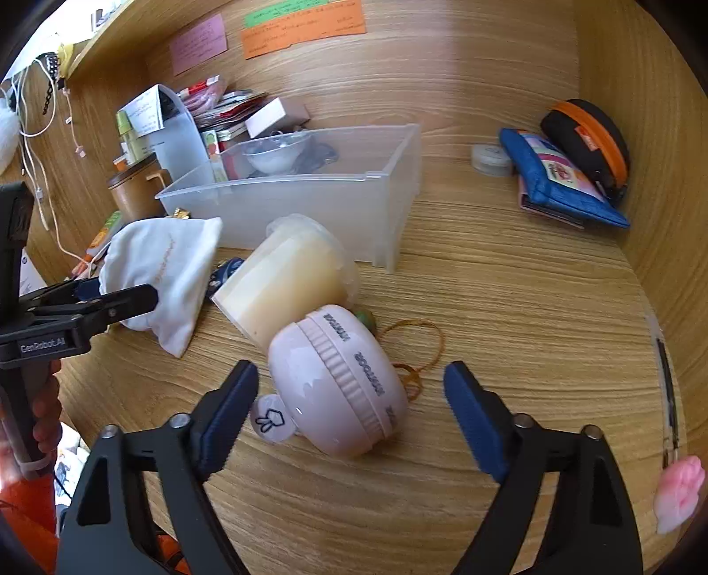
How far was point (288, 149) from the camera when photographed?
1.034 ft

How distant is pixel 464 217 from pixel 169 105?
42.5 centimetres

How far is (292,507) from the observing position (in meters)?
0.097

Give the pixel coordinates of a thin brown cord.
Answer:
[443,342]

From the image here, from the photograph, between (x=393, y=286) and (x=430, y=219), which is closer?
(x=393, y=286)

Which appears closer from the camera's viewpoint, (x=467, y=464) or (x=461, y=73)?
(x=467, y=464)

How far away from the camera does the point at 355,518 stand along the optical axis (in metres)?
0.091

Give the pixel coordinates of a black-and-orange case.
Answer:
(589,142)

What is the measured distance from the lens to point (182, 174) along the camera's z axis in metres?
0.361

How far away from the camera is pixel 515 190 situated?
278 mm

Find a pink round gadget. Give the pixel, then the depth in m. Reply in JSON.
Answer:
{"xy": [336, 381], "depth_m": 0.086}

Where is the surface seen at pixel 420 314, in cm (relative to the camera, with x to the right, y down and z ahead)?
(4.5, 1.3, 17.0)

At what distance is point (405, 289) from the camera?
18.6 cm

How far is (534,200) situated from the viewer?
0.197m

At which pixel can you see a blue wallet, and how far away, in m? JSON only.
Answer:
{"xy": [562, 182], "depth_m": 0.179}

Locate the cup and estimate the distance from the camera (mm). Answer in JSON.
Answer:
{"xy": [288, 279], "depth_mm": 129}

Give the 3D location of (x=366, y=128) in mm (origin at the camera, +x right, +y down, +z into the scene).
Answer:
(18, -184, 264)

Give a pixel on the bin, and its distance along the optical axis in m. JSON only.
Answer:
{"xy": [310, 199], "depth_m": 0.178}

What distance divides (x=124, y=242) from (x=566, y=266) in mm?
346

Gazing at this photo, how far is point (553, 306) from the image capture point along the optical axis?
15.5 centimetres

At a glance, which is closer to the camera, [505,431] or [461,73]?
[505,431]

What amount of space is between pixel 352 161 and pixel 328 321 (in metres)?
0.261

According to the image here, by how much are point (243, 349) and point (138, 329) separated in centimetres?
9.1
